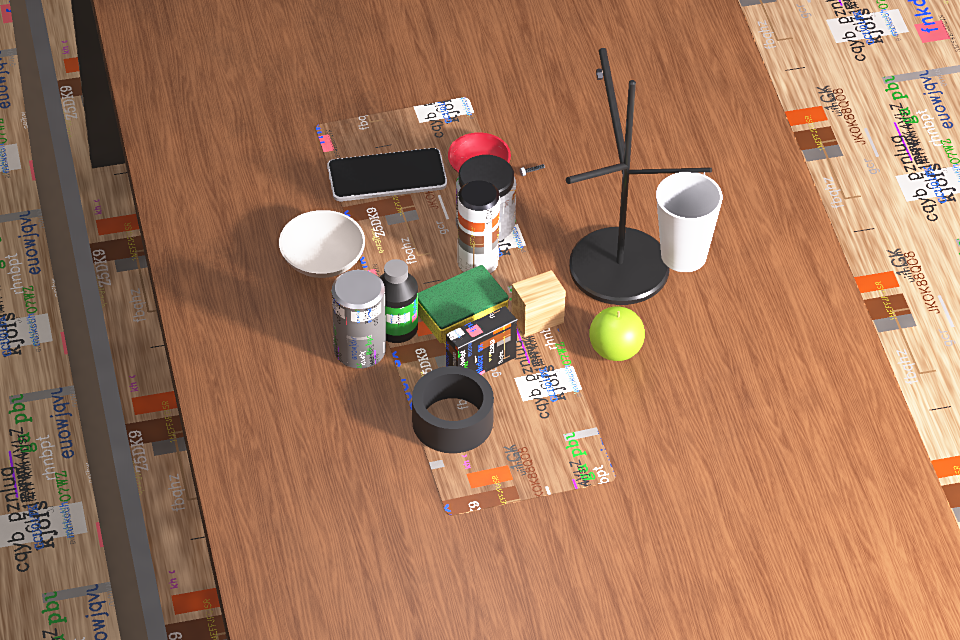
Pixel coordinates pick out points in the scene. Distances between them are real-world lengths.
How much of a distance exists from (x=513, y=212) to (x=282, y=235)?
0.996 feet

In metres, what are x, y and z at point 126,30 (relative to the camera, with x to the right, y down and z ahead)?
(-0.496, -0.406, 4.233)

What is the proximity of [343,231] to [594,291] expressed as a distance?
1.124ft

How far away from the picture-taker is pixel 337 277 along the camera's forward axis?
3.77 m

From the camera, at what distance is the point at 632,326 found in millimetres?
3803

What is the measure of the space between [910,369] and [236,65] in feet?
4.01

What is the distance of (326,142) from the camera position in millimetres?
4091

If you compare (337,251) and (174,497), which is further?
(174,497)

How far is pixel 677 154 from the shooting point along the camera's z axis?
408.6cm

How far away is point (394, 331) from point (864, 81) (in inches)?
61.86

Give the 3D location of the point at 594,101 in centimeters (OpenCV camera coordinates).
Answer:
(15.8, -30.1, 415.1)

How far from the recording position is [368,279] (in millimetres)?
3765

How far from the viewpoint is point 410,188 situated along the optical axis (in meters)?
4.03

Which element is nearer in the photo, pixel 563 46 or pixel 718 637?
pixel 718 637

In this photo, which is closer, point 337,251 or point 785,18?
point 337,251

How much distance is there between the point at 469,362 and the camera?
3.79 meters

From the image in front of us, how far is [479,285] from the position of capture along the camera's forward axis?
387.8 cm
